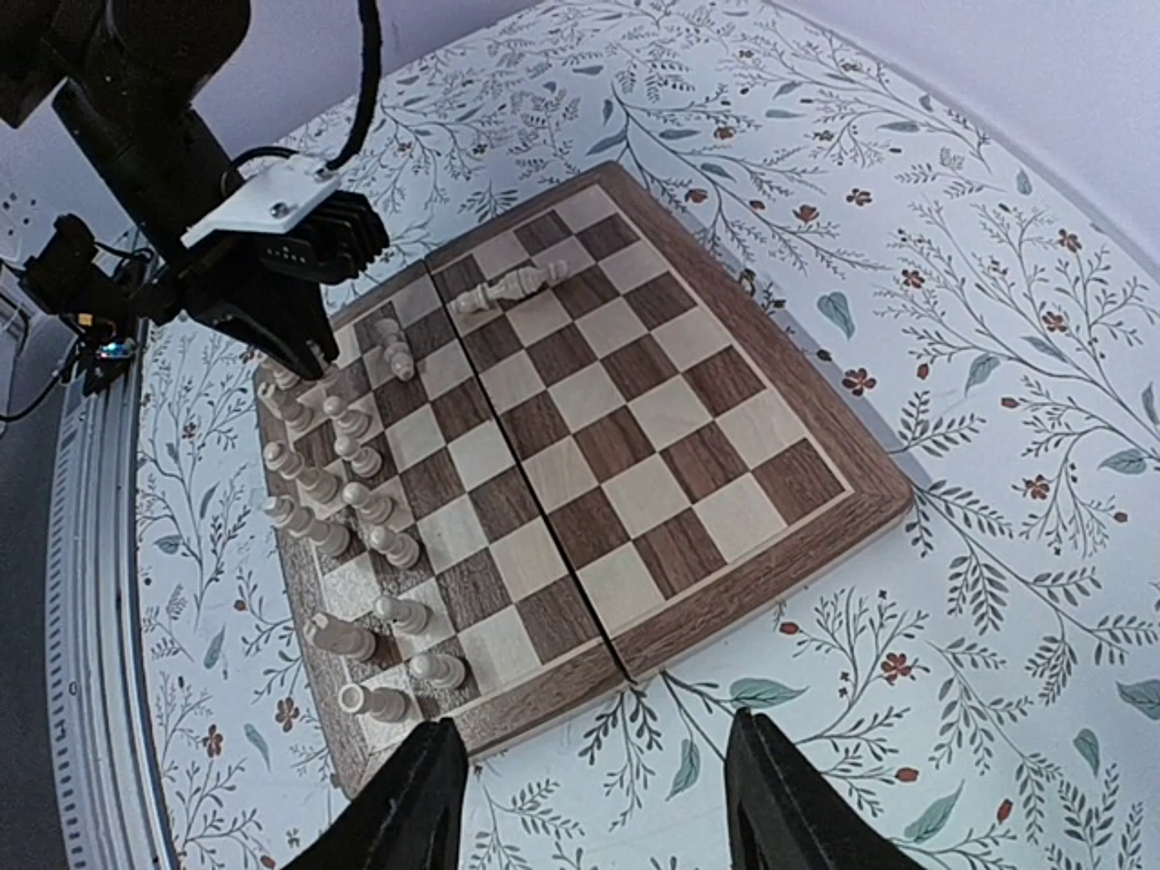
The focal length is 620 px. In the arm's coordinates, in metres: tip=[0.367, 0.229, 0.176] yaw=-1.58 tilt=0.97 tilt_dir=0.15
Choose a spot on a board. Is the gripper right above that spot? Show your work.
Board: pixel (622, 463)
Where the gripper would land: (682, 745)
Error right in the picture ~ -0.015 m
Error up in the picture ~ 0.125 m
Picture right, in the arm's axes = (cos(yaw), sin(yaw)) = (cos(-1.58), sin(-1.58)) = (-0.009, -1.000)
Picture up, in the arm's axes = (-sin(yaw), cos(yaw)) = (1.000, -0.009)
Move = error right * picture right + error up * picture up = -0.015 * (-0.009, -1.000) + 0.125 * (1.000, -0.009) = (0.125, 0.014) m
New position = tip + move = (0.367, 0.229) + (0.125, 0.014) = (0.492, 0.243) m
Length of the move = sqrt(0.125**2 + 0.014**2) = 0.126 m
Lined up (within 0.02 m)? 0.126 >= 0.02, so no
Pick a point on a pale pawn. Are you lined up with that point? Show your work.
Pale pawn: pixel (372, 506)
Where the gripper would land: (682, 745)
Error right in the picture ~ -0.138 m
Error up in the picture ~ 0.113 m
Picture right, in the arm's axes = (cos(yaw), sin(yaw)) = (cos(-1.58), sin(-1.58)) = (-0.009, -1.000)
Picture up, in the arm's axes = (-sin(yaw), cos(yaw)) = (1.000, -0.009)
Move = error right * picture right + error up * picture up = -0.138 * (-0.009, -1.000) + 0.113 * (1.000, -0.009) = (0.114, 0.137) m
New position = tip + move = (0.367, 0.229) + (0.114, 0.137) = (0.481, 0.366) m
Length of the move = sqrt(0.114**2 + 0.137**2) = 0.178 m
Lined up (within 0.02 m)? 0.178 >= 0.02, so no
